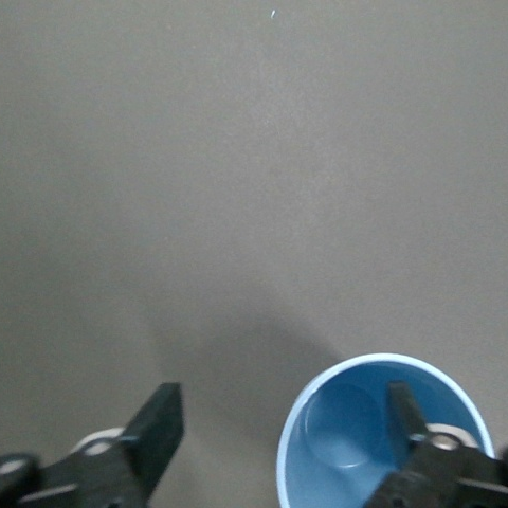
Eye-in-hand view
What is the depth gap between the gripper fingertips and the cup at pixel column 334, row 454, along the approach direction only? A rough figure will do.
60mm.
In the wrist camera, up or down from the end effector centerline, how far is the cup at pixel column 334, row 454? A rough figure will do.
53mm down.
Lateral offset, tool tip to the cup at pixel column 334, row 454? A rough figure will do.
23mm right.
